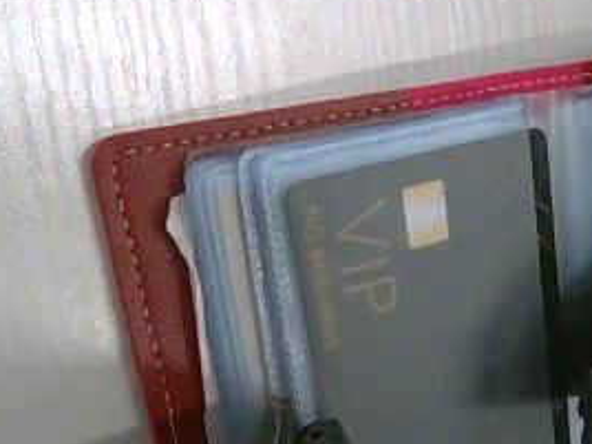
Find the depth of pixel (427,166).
15.4cm
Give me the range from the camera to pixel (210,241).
14.3cm
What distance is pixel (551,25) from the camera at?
19.8cm
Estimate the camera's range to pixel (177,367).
14.5cm
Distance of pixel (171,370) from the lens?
14.4cm
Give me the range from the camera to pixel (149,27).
14.6cm
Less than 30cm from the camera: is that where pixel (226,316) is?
yep
